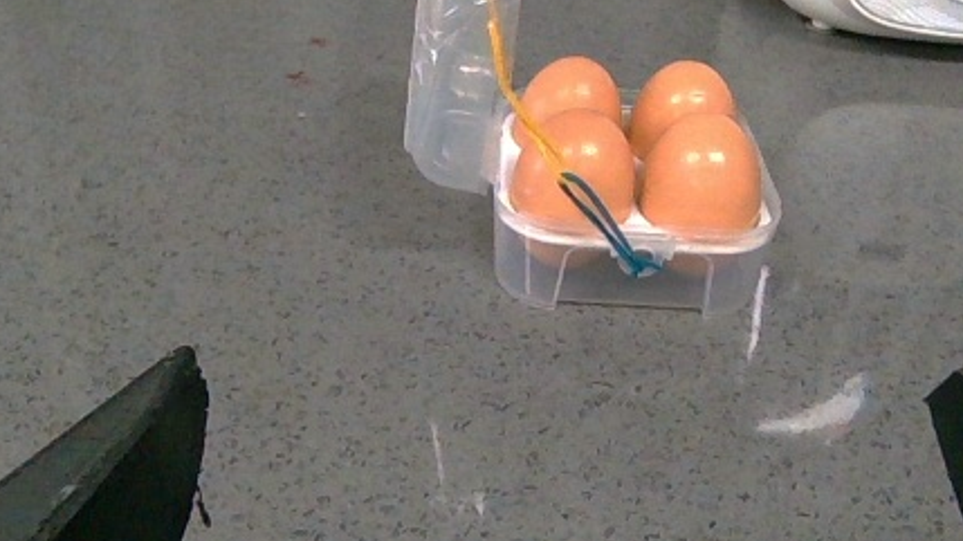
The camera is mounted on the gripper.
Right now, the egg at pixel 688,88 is 24.5 centimeters from the gripper tips.
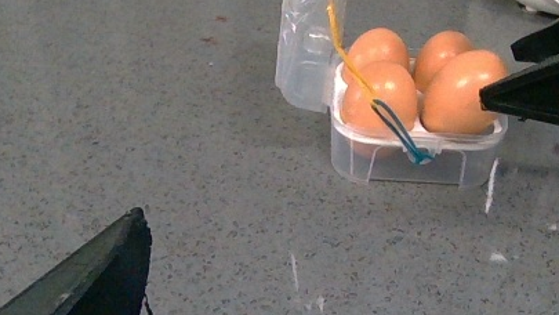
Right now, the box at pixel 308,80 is 18.8 centimeters from the gripper tips.
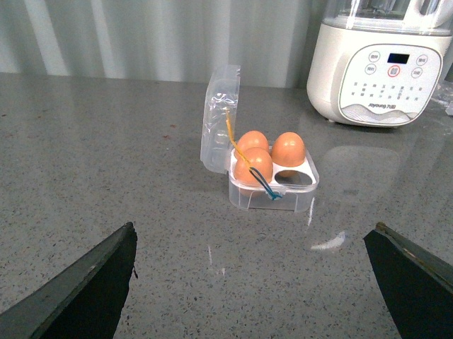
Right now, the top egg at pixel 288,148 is 23.5 centimeters from the gripper tips.
